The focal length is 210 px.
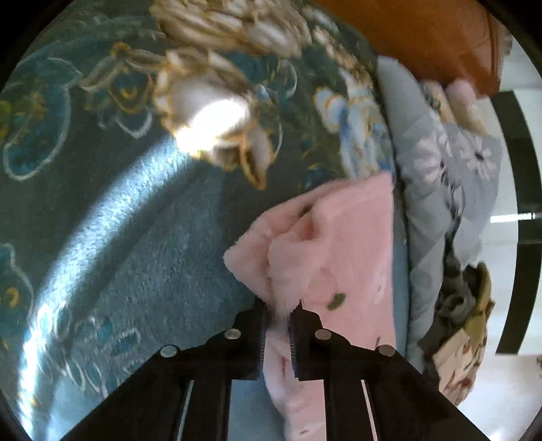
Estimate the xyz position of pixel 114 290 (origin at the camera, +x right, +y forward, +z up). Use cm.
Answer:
(-8.6, 8.5, -3.2)

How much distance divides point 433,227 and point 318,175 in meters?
0.235

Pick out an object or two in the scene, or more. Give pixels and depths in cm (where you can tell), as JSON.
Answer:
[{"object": "bed", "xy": [142, 258], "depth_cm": 9.7}, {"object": "pink garment", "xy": [342, 244]}]

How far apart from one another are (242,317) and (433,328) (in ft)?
1.320

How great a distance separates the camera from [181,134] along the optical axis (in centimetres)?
11.0

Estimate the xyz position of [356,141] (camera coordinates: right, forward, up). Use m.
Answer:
(0.098, 0.217, 0.107)

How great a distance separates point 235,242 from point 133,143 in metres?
0.089

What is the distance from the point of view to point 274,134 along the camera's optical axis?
15.1 centimetres

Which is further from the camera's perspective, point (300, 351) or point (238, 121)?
point (238, 121)

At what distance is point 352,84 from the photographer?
0.232 meters

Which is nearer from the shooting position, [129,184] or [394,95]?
[129,184]

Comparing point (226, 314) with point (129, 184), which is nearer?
point (129, 184)

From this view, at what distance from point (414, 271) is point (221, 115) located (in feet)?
1.141

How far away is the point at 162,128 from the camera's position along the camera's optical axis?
103 mm

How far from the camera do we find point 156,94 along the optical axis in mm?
98

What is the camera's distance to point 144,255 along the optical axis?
0.097 metres

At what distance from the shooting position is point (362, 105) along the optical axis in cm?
24.0

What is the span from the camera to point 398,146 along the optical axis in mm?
272
